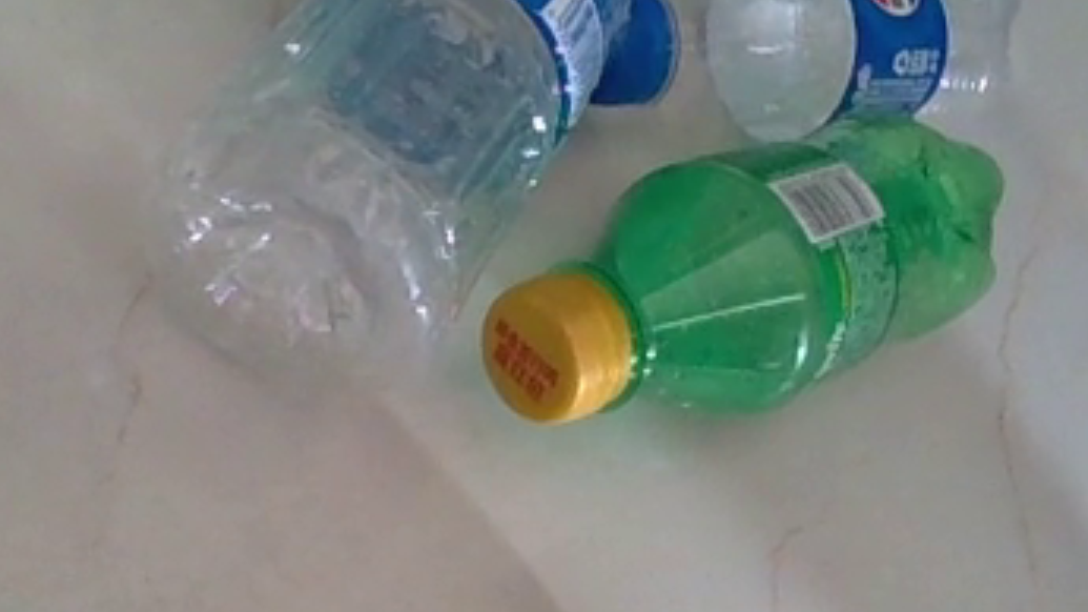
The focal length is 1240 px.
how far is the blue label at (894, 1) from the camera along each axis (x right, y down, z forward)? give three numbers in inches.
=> 4.4, -3.5, 13.7
